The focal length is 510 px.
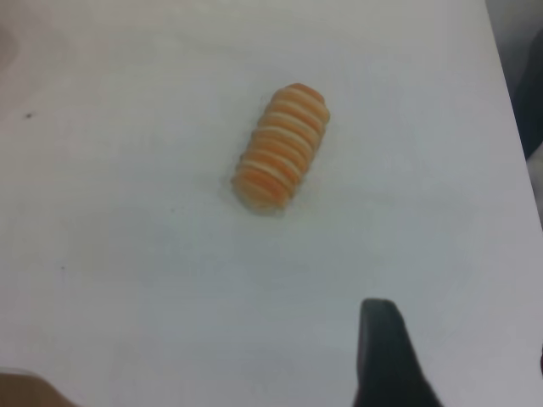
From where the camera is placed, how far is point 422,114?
0.562 meters

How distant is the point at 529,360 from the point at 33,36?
1.894ft

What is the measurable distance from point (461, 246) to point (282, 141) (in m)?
0.194

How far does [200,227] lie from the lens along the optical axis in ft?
1.528

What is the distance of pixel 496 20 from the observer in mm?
734

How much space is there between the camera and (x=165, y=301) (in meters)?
0.428

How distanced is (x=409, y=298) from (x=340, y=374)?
0.308 ft

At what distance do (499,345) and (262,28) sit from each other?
0.415 meters

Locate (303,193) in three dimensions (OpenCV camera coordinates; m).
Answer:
(0.035, -0.014, 0.496)

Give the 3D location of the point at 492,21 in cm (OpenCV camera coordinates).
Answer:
(31.8, -26.3, 73.6)

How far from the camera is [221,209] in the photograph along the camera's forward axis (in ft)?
1.565

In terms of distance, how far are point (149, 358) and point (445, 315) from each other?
25.1cm

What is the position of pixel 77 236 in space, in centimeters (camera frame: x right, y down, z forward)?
(-16.4, 2.5, 44.9)

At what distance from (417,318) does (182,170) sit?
0.252 m

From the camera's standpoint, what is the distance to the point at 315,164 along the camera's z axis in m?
0.515

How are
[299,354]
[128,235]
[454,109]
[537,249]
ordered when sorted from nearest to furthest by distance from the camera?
[299,354] → [128,235] → [537,249] → [454,109]

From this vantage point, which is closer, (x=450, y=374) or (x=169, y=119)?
(x=450, y=374)

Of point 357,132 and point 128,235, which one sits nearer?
point 128,235

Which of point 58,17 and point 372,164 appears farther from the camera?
point 58,17

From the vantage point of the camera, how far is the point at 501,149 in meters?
0.549

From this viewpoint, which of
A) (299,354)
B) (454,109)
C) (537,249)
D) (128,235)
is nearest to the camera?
(299,354)

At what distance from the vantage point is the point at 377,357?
3.82 inches

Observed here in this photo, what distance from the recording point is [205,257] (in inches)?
17.78
